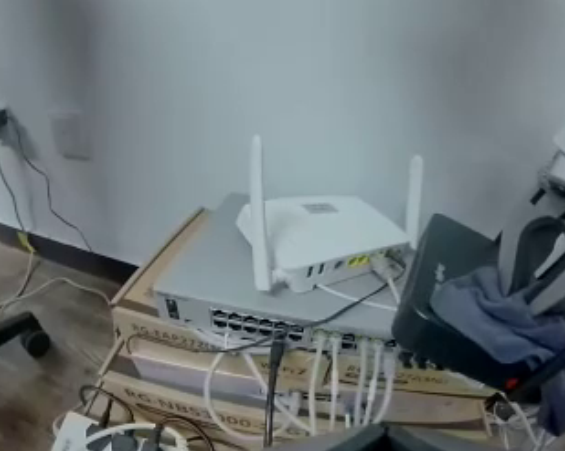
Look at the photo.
Q: Any white router in view? Reply YES or NO.
A: YES.
Q: How far does the network switch near (256, 316) lie from the point of view of this shot?
A: 24.1 cm, roughly.
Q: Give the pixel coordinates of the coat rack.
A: I'd need a view that shows the coat rack, and this one doesn't.
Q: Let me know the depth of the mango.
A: I can't see the mango here.
Q: Could you estimate how far the cloth is from the camera?
A: I'd estimate 15.6 cm.
